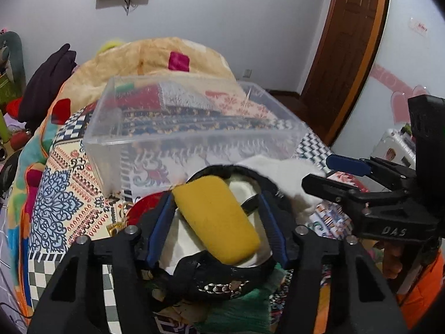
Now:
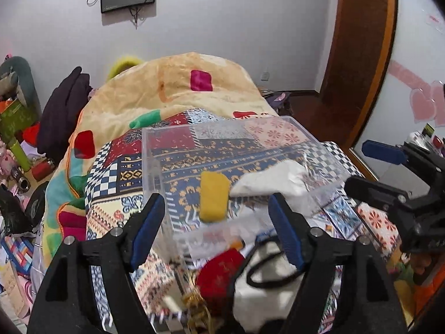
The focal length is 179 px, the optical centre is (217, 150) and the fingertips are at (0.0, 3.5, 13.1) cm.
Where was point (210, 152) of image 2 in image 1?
[173, 113]
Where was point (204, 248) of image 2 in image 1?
[146, 185]
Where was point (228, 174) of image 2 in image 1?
[185, 128]
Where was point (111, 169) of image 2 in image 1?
[78, 120]
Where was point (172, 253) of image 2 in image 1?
[114, 188]
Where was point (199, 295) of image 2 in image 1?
[124, 225]
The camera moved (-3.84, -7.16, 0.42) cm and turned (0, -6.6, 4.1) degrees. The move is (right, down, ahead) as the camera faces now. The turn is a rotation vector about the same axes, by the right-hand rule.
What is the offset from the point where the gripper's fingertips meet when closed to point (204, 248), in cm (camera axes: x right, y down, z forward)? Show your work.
Match in image 1: (146, 185)
Lens distortion: too large to triangulate
Depth by eye ≈ 18.0 cm
Right of the camera ≈ -1.5 cm
Down from the camera ≈ 11.1 cm
Offset = (right, down, depth) - fingertips = (-1.5, 11.1, 18.0) - (0.0, 3.5, 13.1) = (-1.5, 7.6, 4.9) cm
Would the fingertips close on that exact spot? no
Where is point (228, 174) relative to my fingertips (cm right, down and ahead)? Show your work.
Match in image 1: (185, 128)
Lens distortion: small
Corrected for the turn = (185, 128) rotated by (0, 6.6, -4.1) degrees = (204, 130)
Shift in y = 130 - 174 = -44 px
Pixels from centre = 130 - 150 = -20 px
Depth = (focal length · move down - pixels from centre · move ahead) / shift = (179 · (-7.16) - (-20) · 0.42) / (-44) = (-1281.64 - (-8.4)) / (-44) = -1273.24 / (-44) = 28.9 cm
Right of the camera = (x - centre x) · depth / focal length = (228 - 217) · 28.9 / 179 = 1.8 cm
Down from the camera = (y - centre y) · depth / focal length = (174 - 150) · 28.9 / 179 = 3.9 cm
Offset = (right, down, depth) - fingertips = (1.8, 3.9, 28.9) - (0.0, 3.5, 13.1) = (1.8, 0.4, 15.8) cm
Would the fingertips close on that exact spot? no
